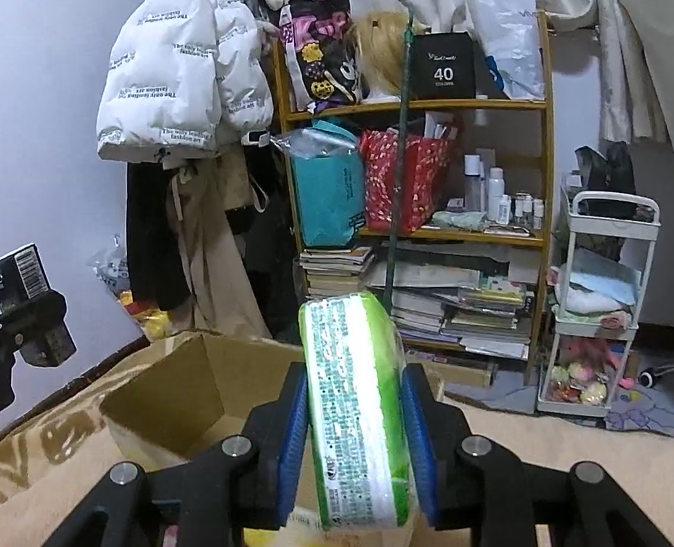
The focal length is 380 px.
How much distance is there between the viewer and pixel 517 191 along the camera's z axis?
0.990m

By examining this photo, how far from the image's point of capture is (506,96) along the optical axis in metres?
0.740

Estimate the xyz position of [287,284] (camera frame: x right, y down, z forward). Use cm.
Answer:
(-16.0, 3.5, 122.0)

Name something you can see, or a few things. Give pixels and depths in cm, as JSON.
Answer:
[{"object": "beige carpet", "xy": [635, 459], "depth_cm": 25.4}, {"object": "green tissue pack", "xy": [358, 416], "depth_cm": 9.8}]

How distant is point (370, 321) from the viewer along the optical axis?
11.3cm

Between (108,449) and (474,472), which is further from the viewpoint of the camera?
(108,449)

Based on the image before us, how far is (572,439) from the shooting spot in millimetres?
305

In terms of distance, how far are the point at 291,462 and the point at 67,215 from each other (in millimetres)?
1268

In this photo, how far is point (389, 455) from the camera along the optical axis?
92 mm

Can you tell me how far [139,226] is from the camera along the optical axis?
985 millimetres

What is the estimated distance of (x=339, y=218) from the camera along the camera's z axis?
38.43 inches

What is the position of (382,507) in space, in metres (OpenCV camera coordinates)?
(0.011, 0.062, 0.086)

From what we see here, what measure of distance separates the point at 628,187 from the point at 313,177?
0.717 m

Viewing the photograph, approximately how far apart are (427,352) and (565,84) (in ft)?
2.945

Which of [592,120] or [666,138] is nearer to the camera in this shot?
[666,138]

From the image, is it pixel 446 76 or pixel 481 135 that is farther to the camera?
pixel 481 135

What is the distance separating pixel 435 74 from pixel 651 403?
1052 mm

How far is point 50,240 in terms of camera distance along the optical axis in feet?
3.103
